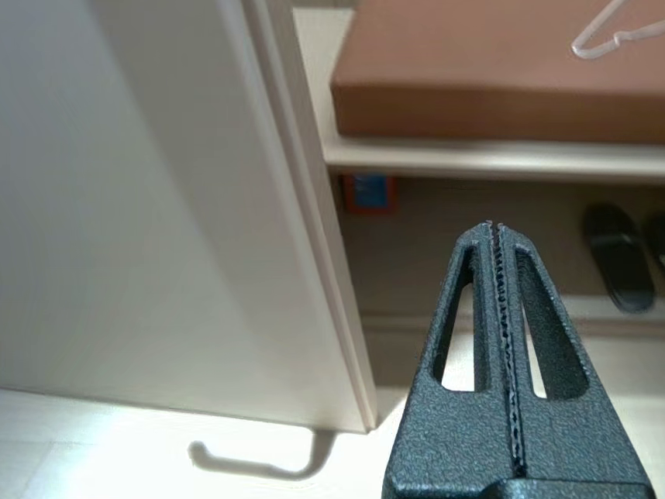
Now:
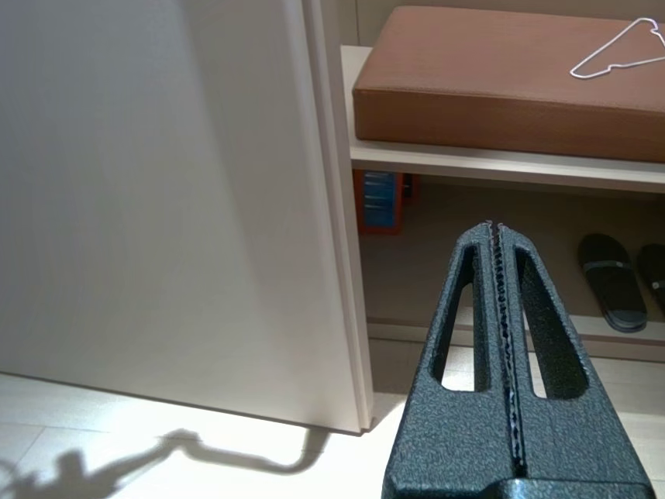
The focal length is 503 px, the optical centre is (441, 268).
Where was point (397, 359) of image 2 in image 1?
[399, 352]
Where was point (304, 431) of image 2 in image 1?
[310, 435]
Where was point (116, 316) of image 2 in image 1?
[104, 342]
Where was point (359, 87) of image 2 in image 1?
[337, 82]
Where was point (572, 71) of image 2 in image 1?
[574, 46]
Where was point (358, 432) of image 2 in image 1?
[363, 431]
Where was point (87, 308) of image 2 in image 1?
[72, 335]
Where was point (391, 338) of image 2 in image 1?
[390, 329]
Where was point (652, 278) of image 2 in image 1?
[661, 251]
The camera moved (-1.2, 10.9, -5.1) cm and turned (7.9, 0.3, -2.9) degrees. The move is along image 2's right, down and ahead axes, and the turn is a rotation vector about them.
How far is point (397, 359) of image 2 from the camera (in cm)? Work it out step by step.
Same point in image 1: (399, 352)
Lens distortion: small
With the camera's turn undone = (399, 352) rotated by (-7.9, -0.3, 2.9) degrees = (389, 423)
Parallax in y = 423 - 359 = 64 px
Pixels from centre = 423 - 268 = 155 px
Depth = (focal length × move down - pixels from centre × move ahead) / parallax = (503 × 10.9 - 155 × (-5.1)) / 64 = (5482.7 - (-790.5)) / 64 = 6273.2 / 64 = 98.0 cm
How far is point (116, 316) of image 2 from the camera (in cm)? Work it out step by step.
Same point in image 1: (104, 342)
Lens distortion: small
With the camera's turn undone = (104, 342) rotated by (-7.9, -0.3, 2.9) degrees = (85, 397)
Parallax in y = 397 - 316 = 81 px
Pixels from centre = 397 - 268 = 129 px
Depth = (focal length × move down - pixels from centre × move ahead) / parallax = (503 × 10.9 - 129 × (-5.1)) / 81 = (5482.7 - (-657.9)) / 81 = 6140.6 / 81 = 75.8 cm
